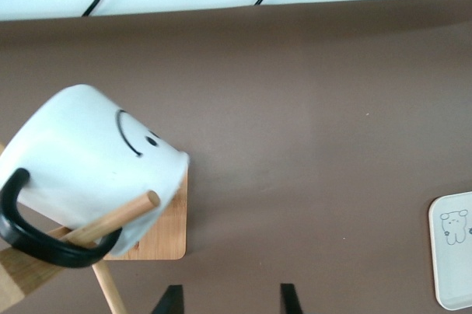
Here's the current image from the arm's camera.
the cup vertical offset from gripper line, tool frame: up by 0.077m
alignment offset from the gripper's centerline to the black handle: left by 0.094m; up by 0.044m
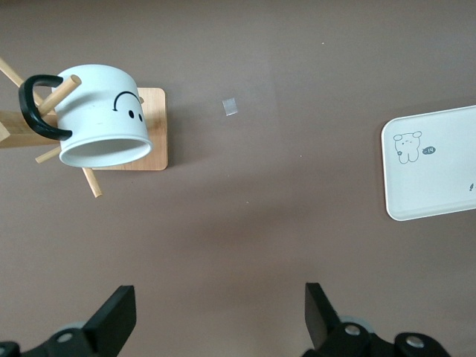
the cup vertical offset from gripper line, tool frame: up by 0.101m
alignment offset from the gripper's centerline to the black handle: left by 0.168m; up by 0.114m
